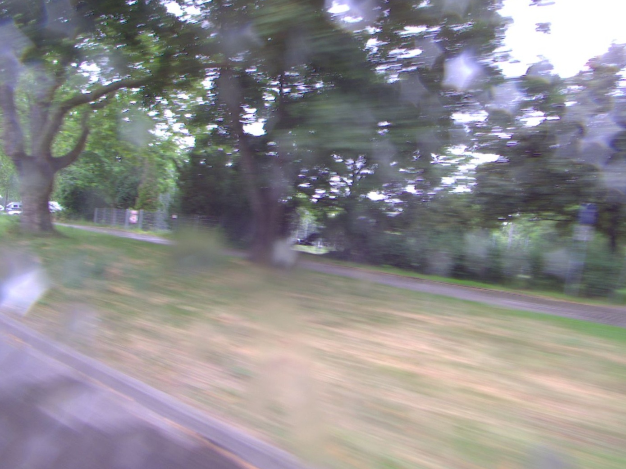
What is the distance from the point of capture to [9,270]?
9.64 metres

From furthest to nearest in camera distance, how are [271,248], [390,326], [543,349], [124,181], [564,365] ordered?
[124,181], [271,248], [390,326], [543,349], [564,365]

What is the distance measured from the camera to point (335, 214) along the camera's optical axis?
844 inches

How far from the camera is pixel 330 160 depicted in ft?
25.3

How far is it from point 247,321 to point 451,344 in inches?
112

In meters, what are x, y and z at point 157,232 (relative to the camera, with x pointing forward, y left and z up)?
(28.48, 9.72, 0.10)

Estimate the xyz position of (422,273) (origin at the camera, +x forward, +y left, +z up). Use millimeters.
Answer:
(16704, -4199, -1443)

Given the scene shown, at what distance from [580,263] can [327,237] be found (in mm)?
10582

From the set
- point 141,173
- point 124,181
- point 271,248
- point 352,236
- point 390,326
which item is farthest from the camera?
point 141,173

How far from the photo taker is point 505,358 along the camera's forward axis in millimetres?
5032

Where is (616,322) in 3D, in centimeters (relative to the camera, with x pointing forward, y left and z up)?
(885, -633, -176)

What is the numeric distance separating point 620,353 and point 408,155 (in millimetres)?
3604

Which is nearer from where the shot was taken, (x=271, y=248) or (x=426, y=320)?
(x=426, y=320)

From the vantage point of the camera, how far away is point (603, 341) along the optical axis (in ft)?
19.3

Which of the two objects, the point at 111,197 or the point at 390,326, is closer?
the point at 390,326

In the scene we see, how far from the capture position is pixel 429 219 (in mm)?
18301

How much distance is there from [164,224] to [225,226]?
206 inches

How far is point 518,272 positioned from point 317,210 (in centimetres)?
1291

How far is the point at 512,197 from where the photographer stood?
1548 centimetres

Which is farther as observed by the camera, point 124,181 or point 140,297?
point 124,181

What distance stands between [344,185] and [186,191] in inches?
385

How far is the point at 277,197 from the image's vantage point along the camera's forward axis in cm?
1063

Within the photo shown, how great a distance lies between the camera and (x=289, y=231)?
21.6 m
